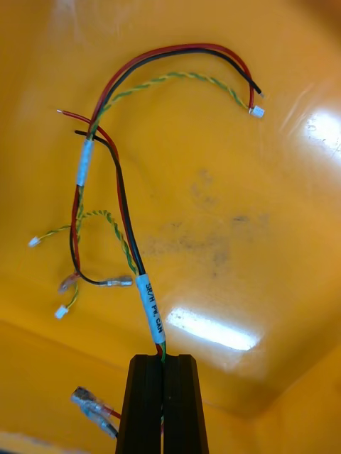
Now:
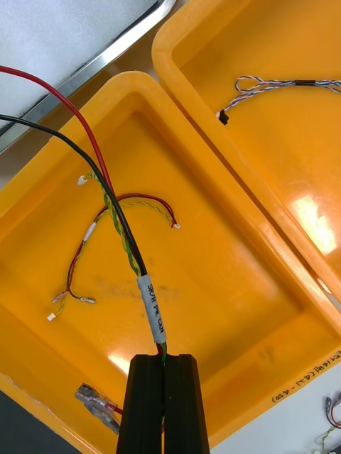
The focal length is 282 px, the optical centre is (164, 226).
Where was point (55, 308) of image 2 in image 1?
[66, 299]
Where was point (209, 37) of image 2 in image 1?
out of view
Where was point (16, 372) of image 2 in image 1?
[35, 419]
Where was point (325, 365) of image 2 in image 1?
out of view
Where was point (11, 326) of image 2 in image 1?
[12, 343]
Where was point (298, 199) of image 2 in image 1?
out of view
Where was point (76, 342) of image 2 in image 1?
[119, 339]
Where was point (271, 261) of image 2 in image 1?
out of view
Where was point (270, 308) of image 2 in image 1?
out of view
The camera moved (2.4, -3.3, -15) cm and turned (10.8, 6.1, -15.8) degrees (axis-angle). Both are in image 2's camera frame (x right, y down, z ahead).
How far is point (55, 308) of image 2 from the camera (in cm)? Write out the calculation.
In image 1: (66, 299)
Lens distortion: small
Corrected for the turn = (66, 299) rotated by (-10.8, -6.1, 15.8) degrees = (-2, 326)
Parallax in x = -2 - 55 = -57 px
Pixels from centre = -2 - 164 = -166 px
Depth = (focal length * move right - pixels from centre * move ahead) / parallax = (282 * 2.4 - (-166) * (-15)) / (-57) = (676.8 - 2490) / (-57) = -1813.2 / (-57) = 31.8 cm
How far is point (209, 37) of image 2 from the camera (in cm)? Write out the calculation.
In image 1: out of view, so can't triangulate
Estimated depth: about 25.7 cm
